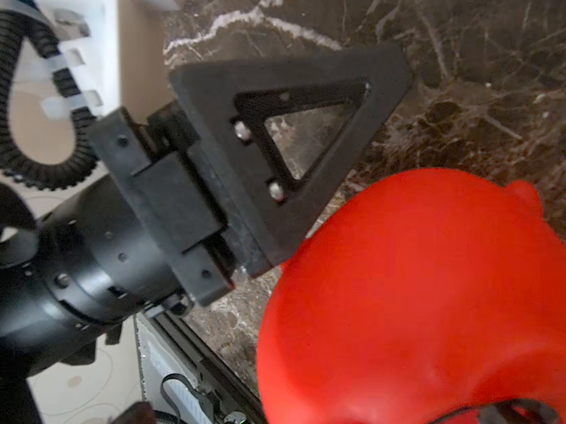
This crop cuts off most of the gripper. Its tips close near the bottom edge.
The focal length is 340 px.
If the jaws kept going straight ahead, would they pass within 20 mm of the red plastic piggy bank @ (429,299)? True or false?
false
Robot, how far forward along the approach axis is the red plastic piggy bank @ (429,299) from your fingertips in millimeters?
11
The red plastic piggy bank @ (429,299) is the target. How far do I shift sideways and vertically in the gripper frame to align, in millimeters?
29 right and 30 up
